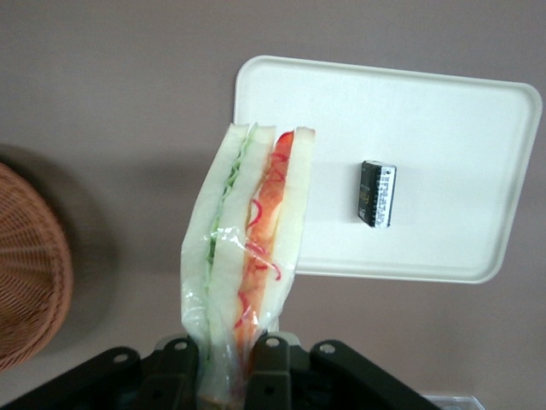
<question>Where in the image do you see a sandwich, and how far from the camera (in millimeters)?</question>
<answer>246,256, 135 millimetres</answer>
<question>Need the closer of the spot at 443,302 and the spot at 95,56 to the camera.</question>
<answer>the spot at 95,56</answer>
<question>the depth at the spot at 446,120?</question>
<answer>roughly 416 millimetres</answer>
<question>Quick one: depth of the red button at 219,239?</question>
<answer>no red button in this image</answer>
